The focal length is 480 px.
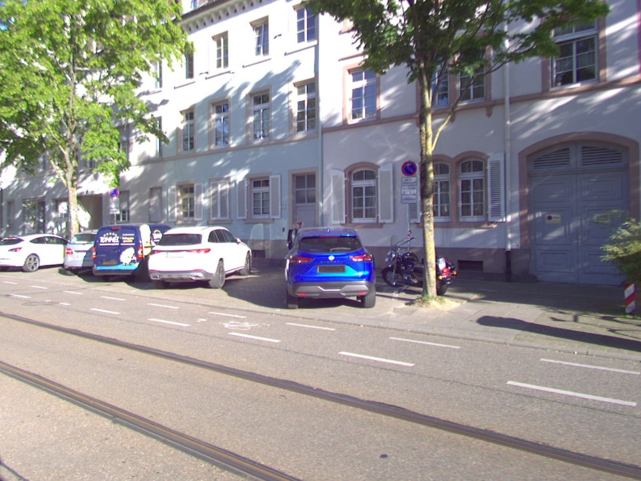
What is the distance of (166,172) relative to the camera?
2161cm

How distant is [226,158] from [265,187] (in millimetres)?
2317

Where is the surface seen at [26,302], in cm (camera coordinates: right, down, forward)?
(-726, 151, 1133)

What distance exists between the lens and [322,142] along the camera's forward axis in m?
16.9

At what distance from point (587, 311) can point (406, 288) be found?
144 inches

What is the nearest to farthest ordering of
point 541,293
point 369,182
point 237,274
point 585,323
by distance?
point 585,323, point 541,293, point 237,274, point 369,182

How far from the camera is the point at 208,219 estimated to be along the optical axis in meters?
20.1

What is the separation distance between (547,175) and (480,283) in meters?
3.26

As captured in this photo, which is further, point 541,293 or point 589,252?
point 589,252

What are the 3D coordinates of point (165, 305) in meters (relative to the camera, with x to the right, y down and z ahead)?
(-3.78, 1.55, 11.52)

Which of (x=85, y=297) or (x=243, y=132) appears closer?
(x=85, y=297)

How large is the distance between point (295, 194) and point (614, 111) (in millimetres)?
9716

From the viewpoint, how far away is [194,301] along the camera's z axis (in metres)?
12.0

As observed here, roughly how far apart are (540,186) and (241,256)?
28.4 feet

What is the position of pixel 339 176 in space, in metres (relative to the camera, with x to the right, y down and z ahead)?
(0.62, -2.14, 16.50)

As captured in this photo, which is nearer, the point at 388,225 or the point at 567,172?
the point at 567,172

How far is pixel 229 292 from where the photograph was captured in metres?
13.0

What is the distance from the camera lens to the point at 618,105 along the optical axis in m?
12.2

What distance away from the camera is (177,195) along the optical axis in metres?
21.2

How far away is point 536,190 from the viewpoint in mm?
13479

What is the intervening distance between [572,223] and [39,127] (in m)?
15.9

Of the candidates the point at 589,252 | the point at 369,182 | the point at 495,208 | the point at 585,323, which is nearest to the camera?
the point at 585,323

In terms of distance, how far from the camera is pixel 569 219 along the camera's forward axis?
13.1 meters
